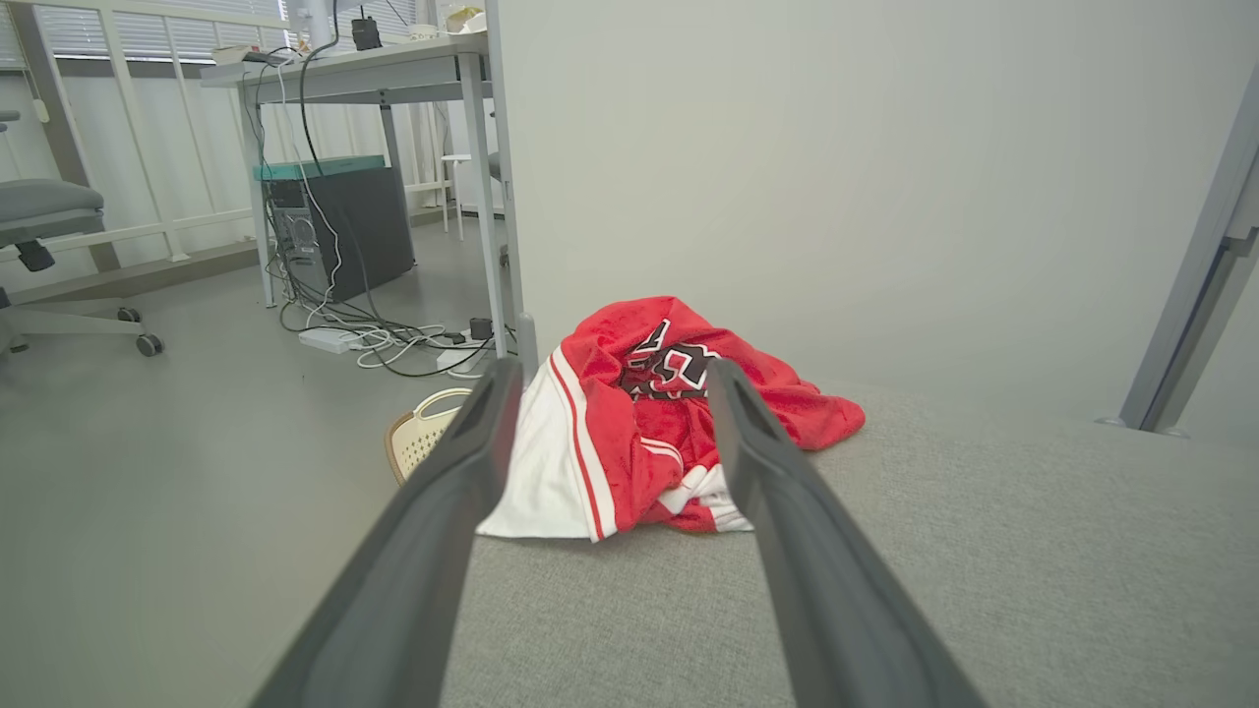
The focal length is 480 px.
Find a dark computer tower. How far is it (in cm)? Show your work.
Pixel: (356, 193)
Endpoints: (327, 160), (355, 295)
Apparent size = sqrt((355 - 327)^2 + (295 - 160)^2) = 138 px
True size: about 47.6 cm
Depth = focal length * true size / apparent size = 480 * 47.6 / 138 = 165.6 cm
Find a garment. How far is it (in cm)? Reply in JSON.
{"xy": [614, 468], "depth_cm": 28.3}
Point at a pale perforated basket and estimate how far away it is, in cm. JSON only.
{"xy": [413, 436], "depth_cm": 81.1}
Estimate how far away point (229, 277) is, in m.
2.138
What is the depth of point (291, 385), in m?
1.244
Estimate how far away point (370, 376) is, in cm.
127.3
